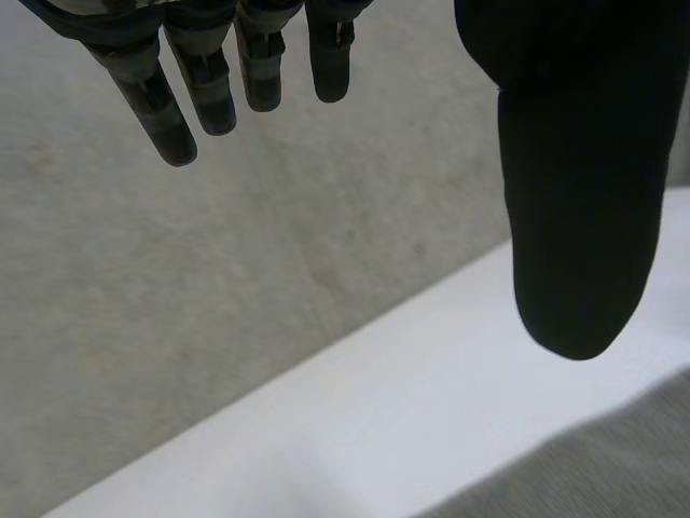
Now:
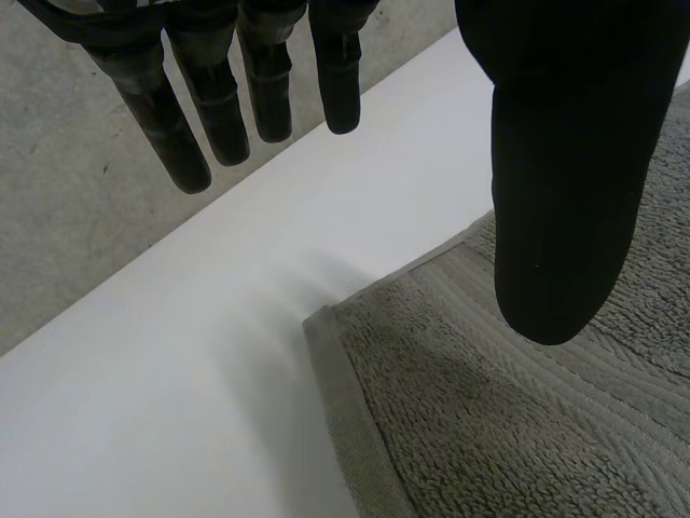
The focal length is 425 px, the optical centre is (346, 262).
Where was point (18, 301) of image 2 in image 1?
[80, 460]
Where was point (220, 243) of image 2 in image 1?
[252, 439]
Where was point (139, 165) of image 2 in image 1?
[201, 355]
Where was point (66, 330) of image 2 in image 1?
[111, 497]
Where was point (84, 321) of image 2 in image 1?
[129, 491]
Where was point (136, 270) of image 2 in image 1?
[179, 445]
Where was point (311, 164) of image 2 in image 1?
[336, 374]
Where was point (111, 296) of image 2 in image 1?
[155, 469]
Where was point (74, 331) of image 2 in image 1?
[119, 501]
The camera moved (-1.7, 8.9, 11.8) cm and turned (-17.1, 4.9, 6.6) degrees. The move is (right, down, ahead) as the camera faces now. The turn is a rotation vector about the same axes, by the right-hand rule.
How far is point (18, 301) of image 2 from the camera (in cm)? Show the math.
Match in image 1: (80, 460)
Lens distortion: small
Corrected for the turn = (80, 460) rotated by (17.1, -4.9, -6.6) degrees = (73, 356)
Shift in x = 73 - 18 = 55 px
Pixels from centre = 73 - 346 = -273 px
Depth = (focal length * move right - pixels from centre * move ahead) / shift = (425 * (-1.7) - (-273) * 11.8) / 55 = (-722.5 - (-3221.4)) / 55 = 2498.9 / 55 = 45.4 cm
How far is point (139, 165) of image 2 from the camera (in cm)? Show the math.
Match in image 1: (201, 355)
Lens distortion: small
Corrected for the turn = (201, 355) rotated by (17.1, -4.9, -6.6) degrees = (168, 246)
Shift in y = 246 - 165 = 81 px
Pixels from centre = 246 - 262 = -16 px
Depth = (focal length * move down - pixels from centre * move ahead) / shift = (425 * 8.9 - (-16) * 11.8) / 81 = (3782.5 - (-188.8)) / 81 = 3971.3 / 81 = 49.0 cm
